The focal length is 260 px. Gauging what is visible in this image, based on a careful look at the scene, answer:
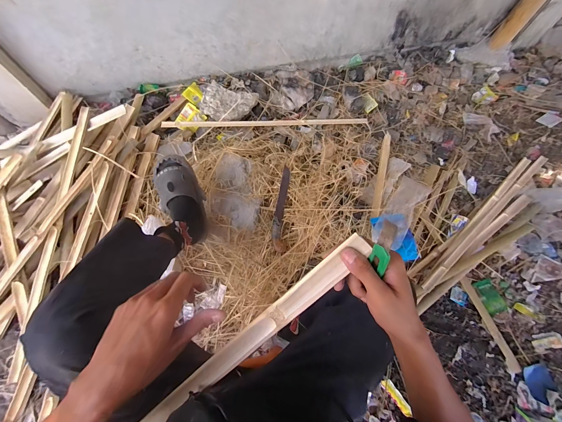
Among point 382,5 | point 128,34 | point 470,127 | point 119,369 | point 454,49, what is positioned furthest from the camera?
point 454,49

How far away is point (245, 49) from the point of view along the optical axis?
1119 millimetres

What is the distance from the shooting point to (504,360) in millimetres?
827

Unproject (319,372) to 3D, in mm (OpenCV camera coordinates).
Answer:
(70, 299, 475)

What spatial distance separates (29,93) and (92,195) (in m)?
0.545

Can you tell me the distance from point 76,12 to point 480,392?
177.6 centimetres

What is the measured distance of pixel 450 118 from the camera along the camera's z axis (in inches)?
48.22

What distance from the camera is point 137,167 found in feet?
3.217

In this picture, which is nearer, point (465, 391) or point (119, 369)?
point (119, 369)

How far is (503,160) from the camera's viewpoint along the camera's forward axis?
1.119 metres

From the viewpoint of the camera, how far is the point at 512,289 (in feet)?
3.006

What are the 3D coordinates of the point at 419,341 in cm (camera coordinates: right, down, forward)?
(16.4, 15.5, 30.6)

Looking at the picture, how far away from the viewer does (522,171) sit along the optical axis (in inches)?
42.75

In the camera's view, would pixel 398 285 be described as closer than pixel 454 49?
Yes

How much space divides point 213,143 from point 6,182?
693 millimetres

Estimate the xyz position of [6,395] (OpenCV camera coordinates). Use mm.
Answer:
(-787, 528, 734)

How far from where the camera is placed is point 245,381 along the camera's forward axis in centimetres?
51.7

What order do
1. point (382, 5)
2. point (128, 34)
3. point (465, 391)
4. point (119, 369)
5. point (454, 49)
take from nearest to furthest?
point (119, 369) → point (465, 391) → point (128, 34) → point (382, 5) → point (454, 49)

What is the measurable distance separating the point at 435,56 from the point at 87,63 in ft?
5.273

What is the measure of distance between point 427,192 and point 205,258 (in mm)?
849

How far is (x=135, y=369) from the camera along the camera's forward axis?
26.4 cm

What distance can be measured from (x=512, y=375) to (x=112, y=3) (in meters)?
1.768

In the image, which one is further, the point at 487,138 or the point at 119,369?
the point at 487,138
